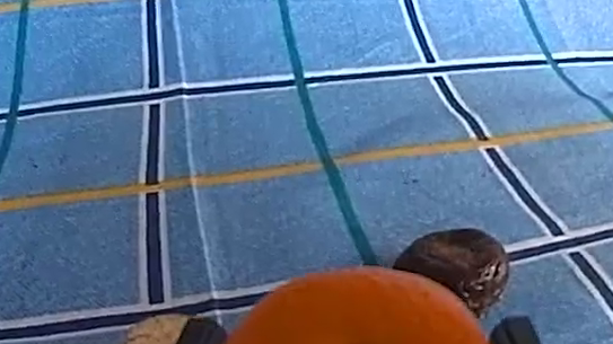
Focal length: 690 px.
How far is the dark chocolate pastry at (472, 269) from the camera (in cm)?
23.5
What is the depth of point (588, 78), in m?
0.403
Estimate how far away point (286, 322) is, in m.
0.098
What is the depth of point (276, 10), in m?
0.400
